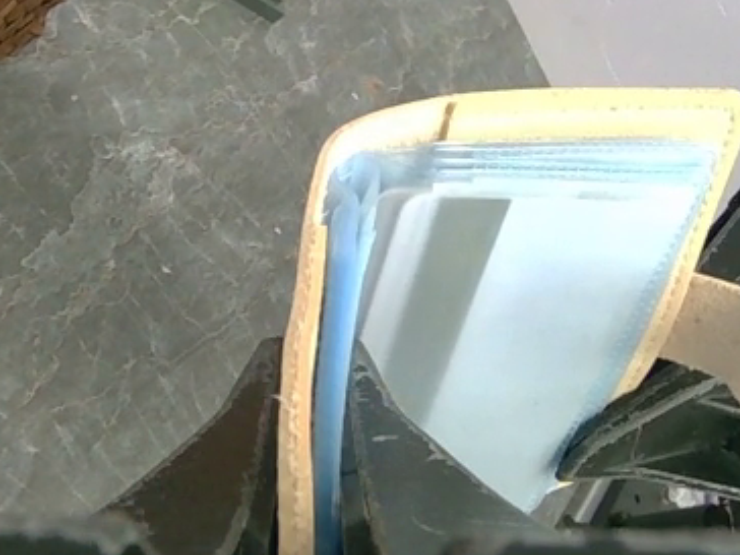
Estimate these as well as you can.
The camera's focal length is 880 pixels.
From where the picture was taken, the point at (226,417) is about 4.3 inches away.
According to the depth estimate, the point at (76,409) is 11.5 inches from the camera.
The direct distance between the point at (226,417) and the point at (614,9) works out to 26.5 inches.
